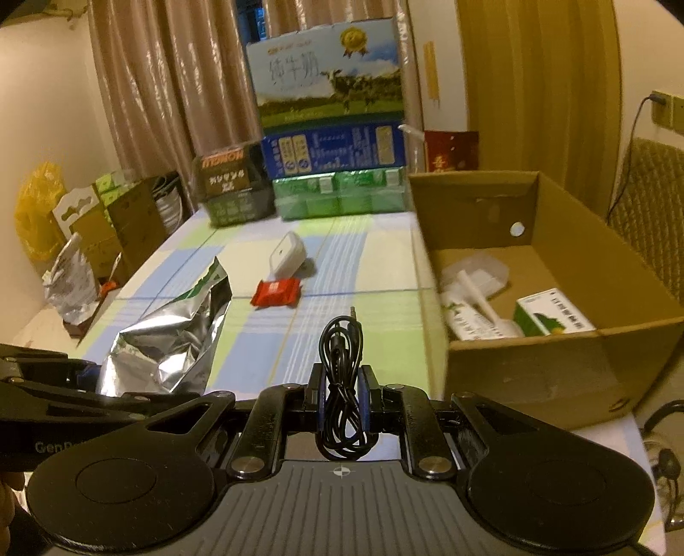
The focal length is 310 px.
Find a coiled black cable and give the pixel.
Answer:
[342, 364]

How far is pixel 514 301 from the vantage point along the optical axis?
37.1cm

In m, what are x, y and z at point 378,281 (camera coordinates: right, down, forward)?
(0.053, -0.021, 0.452)

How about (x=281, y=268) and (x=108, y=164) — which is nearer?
(x=281, y=268)

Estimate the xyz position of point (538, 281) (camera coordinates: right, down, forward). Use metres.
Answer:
(0.280, -0.021, 0.392)

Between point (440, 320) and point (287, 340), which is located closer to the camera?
point (440, 320)

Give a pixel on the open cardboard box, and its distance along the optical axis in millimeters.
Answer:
(551, 364), 167 millimeters

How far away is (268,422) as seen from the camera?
73 mm

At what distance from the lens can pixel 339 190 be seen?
603 millimetres

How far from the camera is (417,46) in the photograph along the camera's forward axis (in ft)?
3.475

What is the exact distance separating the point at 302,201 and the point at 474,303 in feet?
1.383

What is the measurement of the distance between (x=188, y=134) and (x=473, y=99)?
147.9 cm

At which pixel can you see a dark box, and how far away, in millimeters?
(231,183), 624 millimeters

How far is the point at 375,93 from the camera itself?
0.477 m

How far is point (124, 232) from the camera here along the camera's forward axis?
3.589 feet

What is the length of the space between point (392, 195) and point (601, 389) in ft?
1.657

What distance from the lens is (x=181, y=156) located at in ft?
4.877

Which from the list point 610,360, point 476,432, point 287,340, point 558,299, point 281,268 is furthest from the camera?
point 281,268

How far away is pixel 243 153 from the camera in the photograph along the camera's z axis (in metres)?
0.600

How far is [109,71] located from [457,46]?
1.960 meters
